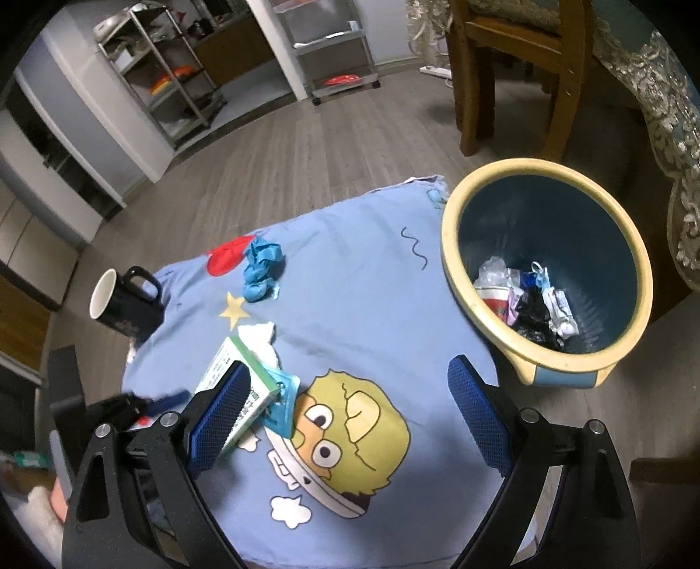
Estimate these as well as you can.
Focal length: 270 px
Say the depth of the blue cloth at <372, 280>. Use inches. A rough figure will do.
Approximately 11 in.

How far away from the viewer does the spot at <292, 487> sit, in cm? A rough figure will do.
About 20 cm.

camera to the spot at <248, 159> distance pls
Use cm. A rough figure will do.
100 cm.

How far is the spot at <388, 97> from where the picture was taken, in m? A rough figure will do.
0.94 m.

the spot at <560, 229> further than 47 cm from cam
no

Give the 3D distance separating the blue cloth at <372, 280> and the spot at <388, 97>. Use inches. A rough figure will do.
Approximately 42 in.

